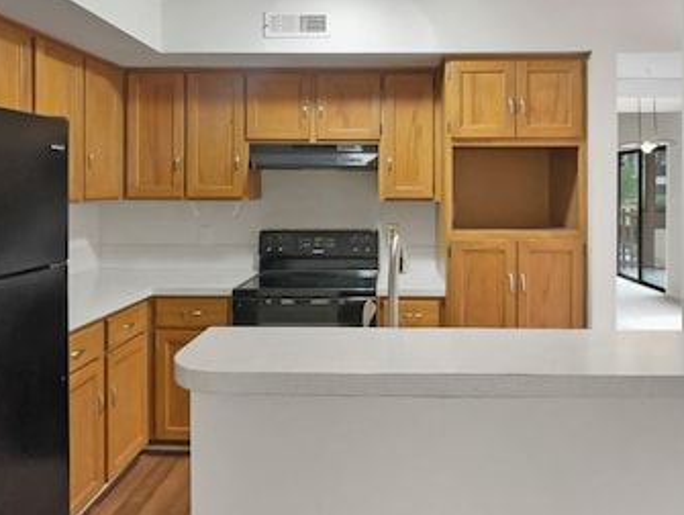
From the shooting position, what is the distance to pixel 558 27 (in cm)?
333

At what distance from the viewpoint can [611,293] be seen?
11.3 ft

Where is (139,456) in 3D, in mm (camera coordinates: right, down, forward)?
(-1088, 1075, 3775)

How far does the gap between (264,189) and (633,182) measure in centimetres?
556

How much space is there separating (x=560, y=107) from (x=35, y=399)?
9.03 feet

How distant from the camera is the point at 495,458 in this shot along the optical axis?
1.34 m

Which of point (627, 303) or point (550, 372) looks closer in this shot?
point (550, 372)

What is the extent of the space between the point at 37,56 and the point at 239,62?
3.43 ft

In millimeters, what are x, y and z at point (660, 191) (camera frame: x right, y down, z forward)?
(3743, -782, 7629)

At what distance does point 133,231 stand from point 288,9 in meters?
1.79

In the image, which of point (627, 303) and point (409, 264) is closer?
point (409, 264)

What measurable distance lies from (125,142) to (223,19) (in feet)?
3.28

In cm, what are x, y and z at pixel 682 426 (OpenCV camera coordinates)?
(68, 33, 131)

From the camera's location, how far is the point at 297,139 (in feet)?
12.6

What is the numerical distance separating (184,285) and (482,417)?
110 inches

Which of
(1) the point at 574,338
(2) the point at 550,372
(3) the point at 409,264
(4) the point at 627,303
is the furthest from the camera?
(4) the point at 627,303

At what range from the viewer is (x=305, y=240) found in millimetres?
4203

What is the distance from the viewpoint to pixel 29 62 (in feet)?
9.73

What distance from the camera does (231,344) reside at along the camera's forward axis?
1.45 meters

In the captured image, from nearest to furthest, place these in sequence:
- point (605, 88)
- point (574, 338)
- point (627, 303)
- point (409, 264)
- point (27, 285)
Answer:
point (574, 338) → point (27, 285) → point (605, 88) → point (409, 264) → point (627, 303)

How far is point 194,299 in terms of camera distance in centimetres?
372

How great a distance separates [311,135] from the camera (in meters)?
3.84

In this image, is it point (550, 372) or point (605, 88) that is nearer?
point (550, 372)
